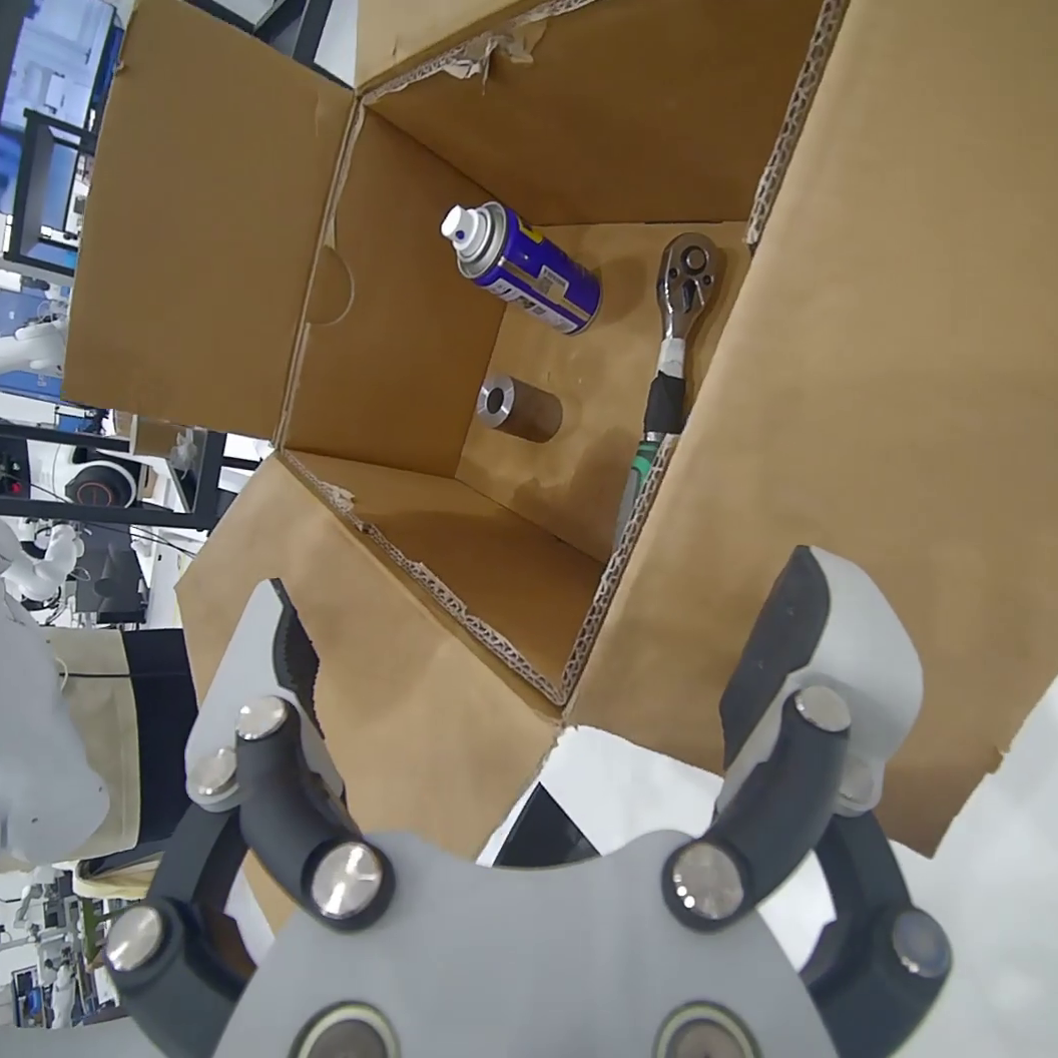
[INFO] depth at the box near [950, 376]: 110 mm
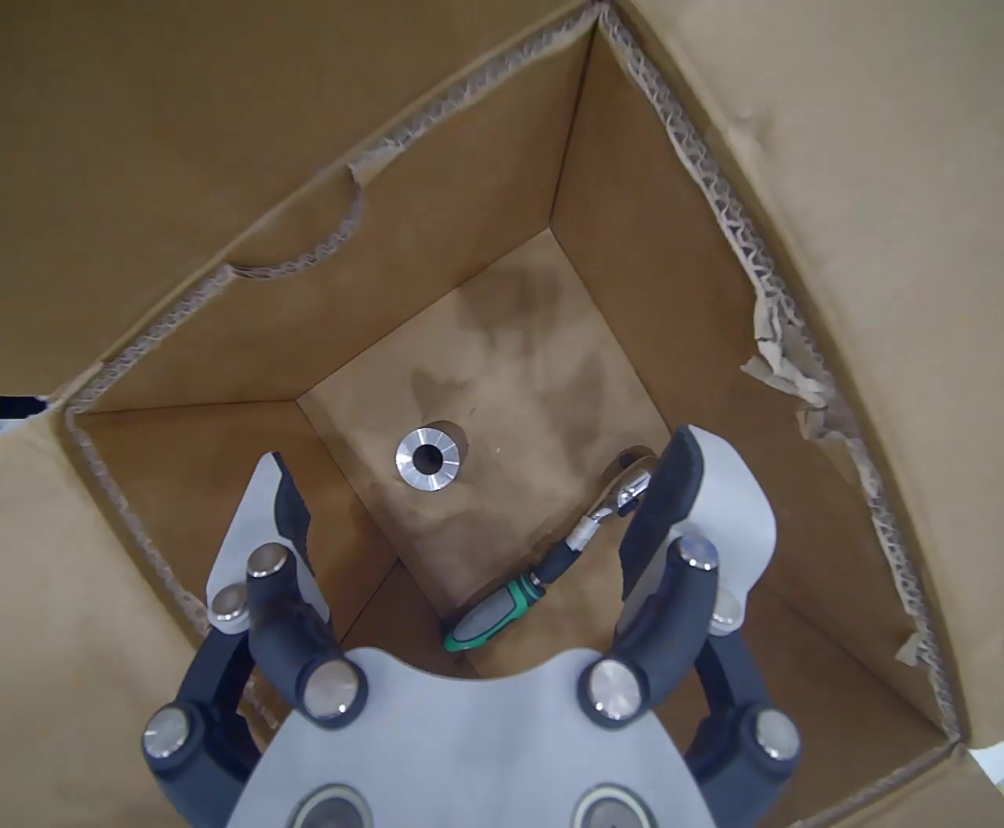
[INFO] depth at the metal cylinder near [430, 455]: 235 mm
